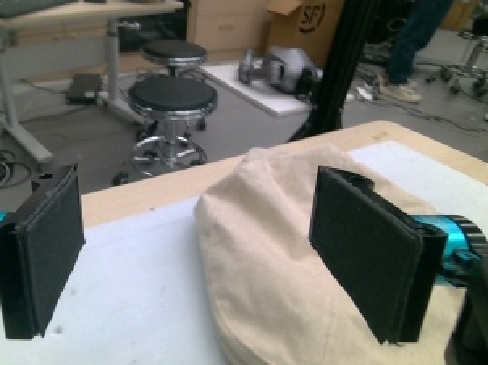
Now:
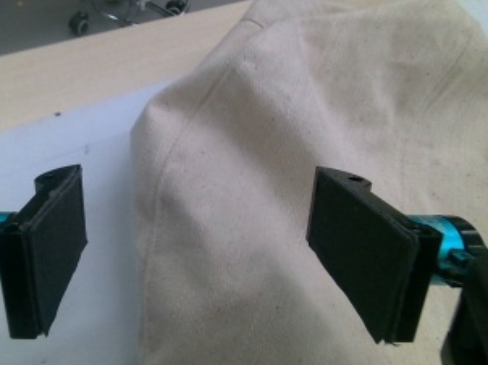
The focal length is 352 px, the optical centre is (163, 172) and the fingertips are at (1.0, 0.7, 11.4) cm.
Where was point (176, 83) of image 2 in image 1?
[212, 184]
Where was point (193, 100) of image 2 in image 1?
[221, 191]
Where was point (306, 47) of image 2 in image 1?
[270, 169]
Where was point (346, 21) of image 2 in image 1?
[287, 157]
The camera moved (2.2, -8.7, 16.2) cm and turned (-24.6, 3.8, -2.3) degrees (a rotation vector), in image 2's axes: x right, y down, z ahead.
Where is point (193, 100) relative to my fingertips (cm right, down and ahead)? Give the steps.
In image 1: (221, 191)
Lens distortion: small
Corrected for the turn = (221, 191) rotated by (24.6, -3.8, 2.3) degrees = (203, 36)
Shift in y = 36 − 100 = -64 px
Pixels from centre = 36 − 172 = -136 px
Depth = (focal length × move down − pixels from centre × move ahead) ÷ shift = (352 × (-8.7) − (-136) × 16.2) ÷ (-64) = (-3062.4 − (-2203.2)) ÷ (-64) = -859.2 ÷ (-64) = 13.4 cm
Right of the camera = (x − centre x) × depth ÷ focal length = (193 − 163) × 13.4 ÷ 352 = 1.1 cm
Down from the camera = (y − centre y) × depth ÷ focal length = (100 − 172) × 13.4 ÷ 352 = -2.7 cm
Offset = (right, down, depth) − fingertips = (1.1, -2.7, 13.4) − (1.0, 0.7, 11.4) = (0.1, -3.4, 2.0) cm
Would closing now pinch that exact spot? no
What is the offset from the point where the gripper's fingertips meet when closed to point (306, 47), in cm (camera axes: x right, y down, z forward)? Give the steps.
In image 1: (270, 169)
Lens distortion: small
Corrected for the turn = (270, 169) rotated by (24.6, -3.8, 2.3) degrees = (257, 13)
Shift in x = 257 − 306 = -49 px
Pixels from centre = 257 − 163 = 94 px
Depth = (focal length × move right − pixels from centre × move ahead) ÷ shift = (352 × 2.2 − 94 × 16.2) ÷ (-49) = (774.4 − 1522.8) ÷ (-49) = -748.4 ÷ (-49) = 15.3 cm
Right of the camera = (x − centre x) × depth ÷ focal length = (306 − 163) × 15.3 ÷ 352 = 6.2 cm
Down from the camera = (y − centre y) × depth ÷ focal length = (47 − 172) × 15.3 ÷ 352 = -5.4 cm
Offset = (right, down, depth) − fingertips = (6.2, -5.4, 15.3) − (1.0, 0.7, 11.4) = (5.2, -6.1, 3.9) cm
Would closing now pinch that exact spot? no
